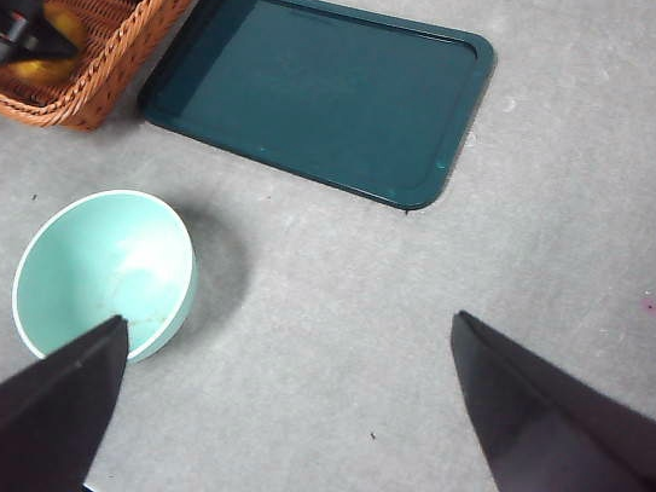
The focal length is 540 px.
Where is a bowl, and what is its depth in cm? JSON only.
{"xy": [105, 270], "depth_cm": 40.8}
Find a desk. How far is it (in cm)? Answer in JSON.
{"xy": [377, 311], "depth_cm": 36.3}
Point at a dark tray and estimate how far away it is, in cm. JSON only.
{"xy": [317, 87], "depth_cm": 44.6}
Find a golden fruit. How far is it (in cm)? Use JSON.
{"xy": [65, 23], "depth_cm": 46.9}
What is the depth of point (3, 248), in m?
0.434
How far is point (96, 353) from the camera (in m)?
0.104
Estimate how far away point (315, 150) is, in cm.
41.9
